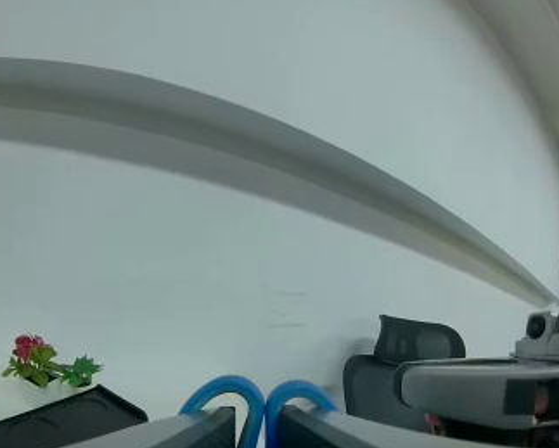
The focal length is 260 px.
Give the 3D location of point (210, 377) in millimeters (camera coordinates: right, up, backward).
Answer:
(-202, -448, -658)

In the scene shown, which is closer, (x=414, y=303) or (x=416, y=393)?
(x=416, y=393)

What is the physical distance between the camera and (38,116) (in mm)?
510

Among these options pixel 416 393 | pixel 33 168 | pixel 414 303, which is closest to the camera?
pixel 416 393

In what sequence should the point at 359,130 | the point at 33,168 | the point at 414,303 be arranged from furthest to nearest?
the point at 414,303
the point at 359,130
the point at 33,168

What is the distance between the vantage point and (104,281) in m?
0.56

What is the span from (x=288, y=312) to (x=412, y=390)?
698mm

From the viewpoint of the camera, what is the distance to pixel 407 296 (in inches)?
41.24

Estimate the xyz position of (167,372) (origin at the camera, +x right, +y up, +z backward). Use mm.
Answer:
(-314, -406, -604)

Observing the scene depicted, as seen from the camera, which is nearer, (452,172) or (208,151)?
(208,151)

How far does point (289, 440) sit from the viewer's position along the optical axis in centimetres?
8.1

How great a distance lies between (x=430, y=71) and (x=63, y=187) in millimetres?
1340

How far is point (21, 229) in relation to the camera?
47.7cm

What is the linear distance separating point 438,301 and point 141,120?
4.675ft

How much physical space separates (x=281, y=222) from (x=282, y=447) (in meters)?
0.71

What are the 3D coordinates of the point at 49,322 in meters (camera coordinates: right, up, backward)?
(-0.581, -0.222, -0.482)

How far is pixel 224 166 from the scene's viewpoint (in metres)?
0.72

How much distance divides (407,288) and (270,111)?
2.916ft

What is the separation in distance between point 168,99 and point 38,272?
530 mm

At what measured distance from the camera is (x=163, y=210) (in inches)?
25.30

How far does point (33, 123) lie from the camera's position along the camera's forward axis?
0.50 m

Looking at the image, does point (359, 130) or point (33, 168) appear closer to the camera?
point (33, 168)

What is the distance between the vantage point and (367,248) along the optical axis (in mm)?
945
